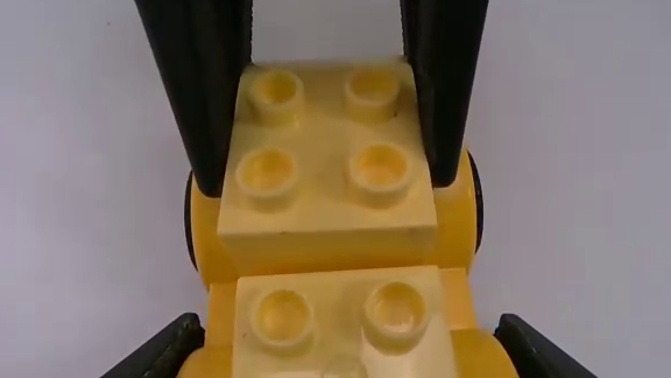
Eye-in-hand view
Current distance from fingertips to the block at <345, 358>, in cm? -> 2.9
